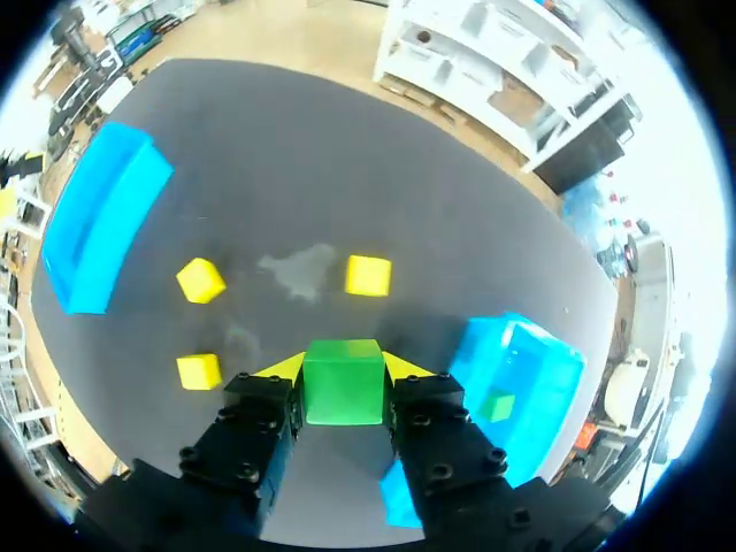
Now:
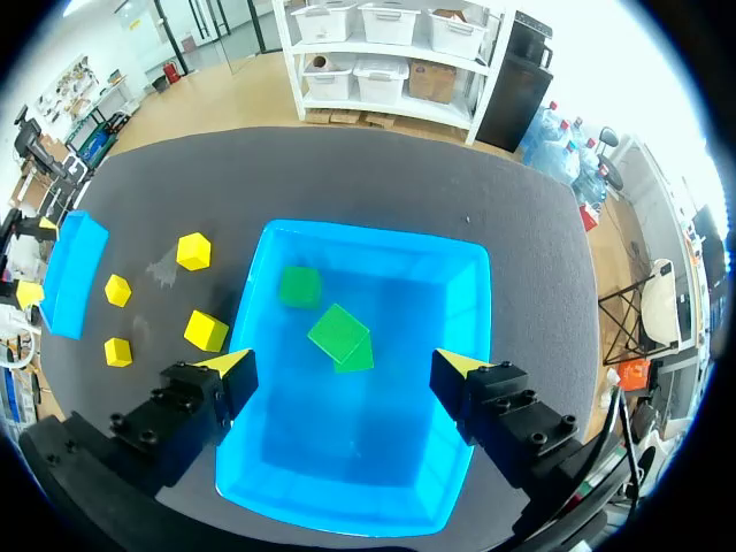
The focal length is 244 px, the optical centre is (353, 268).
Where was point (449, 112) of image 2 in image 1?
[519, 135]
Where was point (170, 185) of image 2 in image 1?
[295, 138]
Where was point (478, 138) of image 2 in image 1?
[535, 171]
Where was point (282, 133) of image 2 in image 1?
[457, 148]
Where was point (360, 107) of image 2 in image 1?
[440, 94]
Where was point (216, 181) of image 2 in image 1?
[380, 171]
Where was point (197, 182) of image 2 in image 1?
[347, 156]
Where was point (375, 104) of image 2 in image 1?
[456, 97]
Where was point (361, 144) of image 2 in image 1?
[525, 207]
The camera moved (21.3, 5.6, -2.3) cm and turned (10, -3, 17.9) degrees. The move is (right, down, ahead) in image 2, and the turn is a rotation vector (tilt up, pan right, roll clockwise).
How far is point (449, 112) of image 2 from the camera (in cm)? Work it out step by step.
Same point in image 1: (519, 135)
Lens distortion: too large to triangulate
Depth ≈ 115.2 cm
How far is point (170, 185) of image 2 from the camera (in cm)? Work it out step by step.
Same point in image 1: (295, 138)
Lens distortion: too large to triangulate
Depth ≈ 30.5 cm
